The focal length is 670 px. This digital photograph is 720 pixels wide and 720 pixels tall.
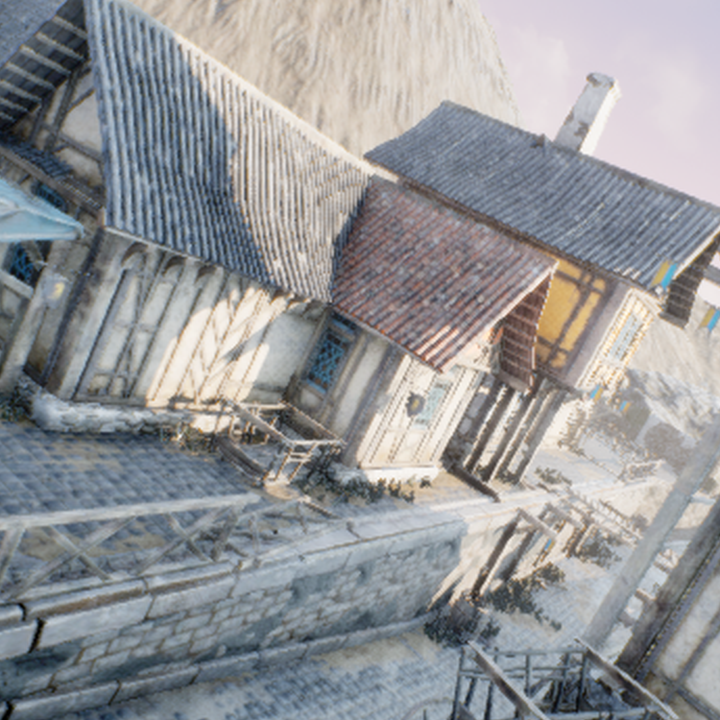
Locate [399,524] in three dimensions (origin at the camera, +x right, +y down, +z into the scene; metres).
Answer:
(0.87, 3.41, 13.42)

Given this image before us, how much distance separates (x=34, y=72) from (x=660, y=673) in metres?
13.6

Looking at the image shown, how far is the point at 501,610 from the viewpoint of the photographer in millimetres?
19537

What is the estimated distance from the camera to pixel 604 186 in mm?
18933

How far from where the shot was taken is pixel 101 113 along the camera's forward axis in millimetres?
10866

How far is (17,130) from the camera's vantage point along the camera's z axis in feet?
44.2

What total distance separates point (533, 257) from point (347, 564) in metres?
7.74

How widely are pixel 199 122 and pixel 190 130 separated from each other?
0.32 metres

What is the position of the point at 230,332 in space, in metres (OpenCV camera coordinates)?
(-2.40, -0.45, 13.61)

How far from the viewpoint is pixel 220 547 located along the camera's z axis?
9202mm

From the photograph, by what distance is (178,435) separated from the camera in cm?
1290

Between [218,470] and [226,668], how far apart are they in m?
3.55

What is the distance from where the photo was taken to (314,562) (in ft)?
35.6

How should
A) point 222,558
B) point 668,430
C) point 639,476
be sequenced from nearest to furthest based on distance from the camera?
point 222,558
point 639,476
point 668,430

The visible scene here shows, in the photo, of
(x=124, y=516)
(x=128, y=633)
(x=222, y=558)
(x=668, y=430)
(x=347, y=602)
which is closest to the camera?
(x=124, y=516)

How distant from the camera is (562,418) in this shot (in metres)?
30.0

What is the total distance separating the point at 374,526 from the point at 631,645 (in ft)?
17.8

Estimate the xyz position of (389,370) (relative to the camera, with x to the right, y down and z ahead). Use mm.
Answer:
(706, 280, 14231)

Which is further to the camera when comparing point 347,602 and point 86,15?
point 347,602

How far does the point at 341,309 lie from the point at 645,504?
102 ft

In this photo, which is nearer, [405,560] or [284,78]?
[405,560]

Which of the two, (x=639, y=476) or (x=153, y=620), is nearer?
(x=153, y=620)

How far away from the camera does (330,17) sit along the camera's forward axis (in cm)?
8259
